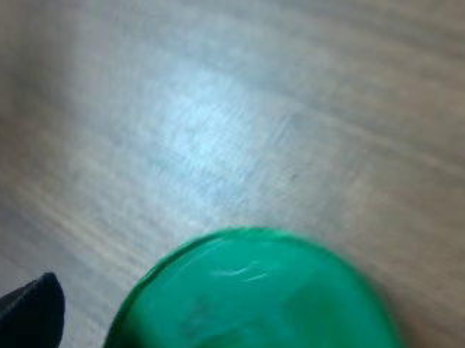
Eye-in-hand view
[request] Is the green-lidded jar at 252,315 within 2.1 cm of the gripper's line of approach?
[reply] Yes.
